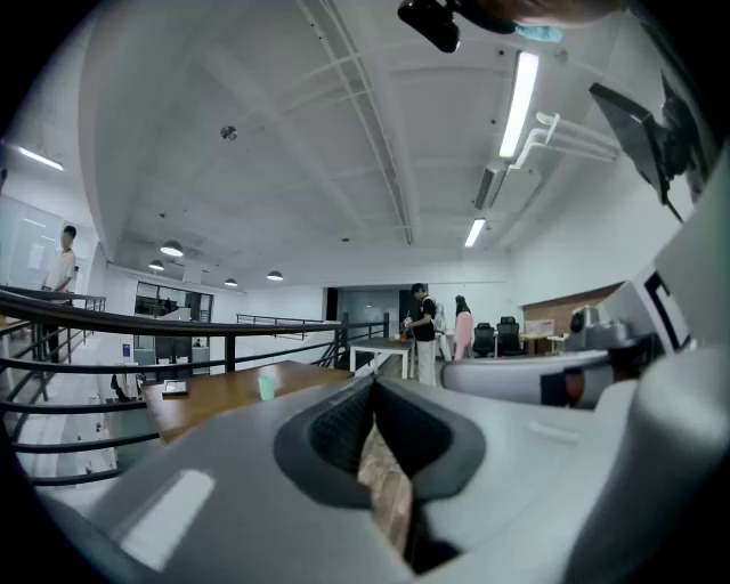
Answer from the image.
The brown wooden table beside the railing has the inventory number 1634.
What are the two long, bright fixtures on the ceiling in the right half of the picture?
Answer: Ceiling lights
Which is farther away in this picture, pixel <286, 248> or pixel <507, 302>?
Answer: Pixel <286, 248>, I'd say.
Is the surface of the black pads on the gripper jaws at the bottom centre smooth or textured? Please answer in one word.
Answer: Textured
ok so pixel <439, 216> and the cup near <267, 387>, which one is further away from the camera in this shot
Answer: The more distant is pixel <439, 216>.
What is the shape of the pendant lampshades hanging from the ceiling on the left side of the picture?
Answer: Dome-shaped
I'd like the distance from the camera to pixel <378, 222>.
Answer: It's 4.25 m away.
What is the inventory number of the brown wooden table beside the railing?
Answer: The inventory number of the brown wooden table is 1634.
